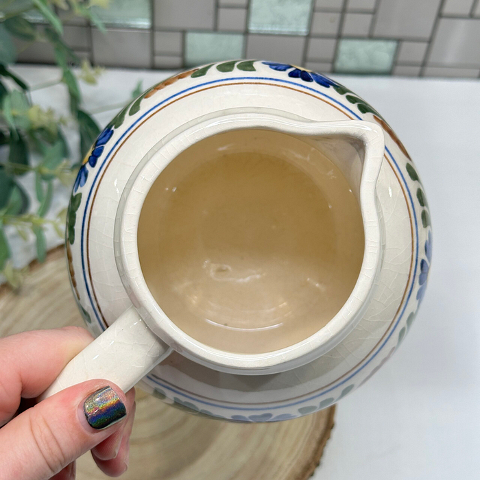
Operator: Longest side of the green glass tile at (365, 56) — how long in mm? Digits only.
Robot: 41
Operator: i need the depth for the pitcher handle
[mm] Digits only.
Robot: 309
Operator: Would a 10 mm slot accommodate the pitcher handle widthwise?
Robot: No
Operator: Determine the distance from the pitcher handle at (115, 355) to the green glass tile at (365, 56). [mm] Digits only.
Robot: 337
